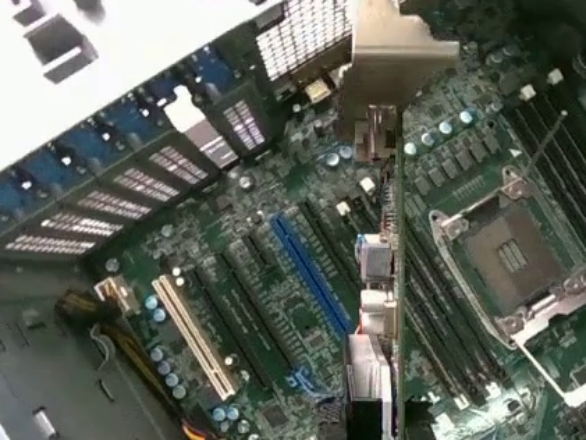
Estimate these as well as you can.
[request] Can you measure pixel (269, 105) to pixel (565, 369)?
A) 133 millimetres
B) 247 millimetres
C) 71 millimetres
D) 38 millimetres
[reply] B
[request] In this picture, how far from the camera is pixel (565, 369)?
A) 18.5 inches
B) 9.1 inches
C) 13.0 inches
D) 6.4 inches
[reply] C
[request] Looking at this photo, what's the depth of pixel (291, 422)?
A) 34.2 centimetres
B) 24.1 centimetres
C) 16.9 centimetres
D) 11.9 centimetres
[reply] A
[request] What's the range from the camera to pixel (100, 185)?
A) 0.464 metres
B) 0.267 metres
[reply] B
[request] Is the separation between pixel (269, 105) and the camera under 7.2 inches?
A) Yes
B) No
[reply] B
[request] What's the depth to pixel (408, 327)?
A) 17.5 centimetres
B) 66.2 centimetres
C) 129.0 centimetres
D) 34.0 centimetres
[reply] D
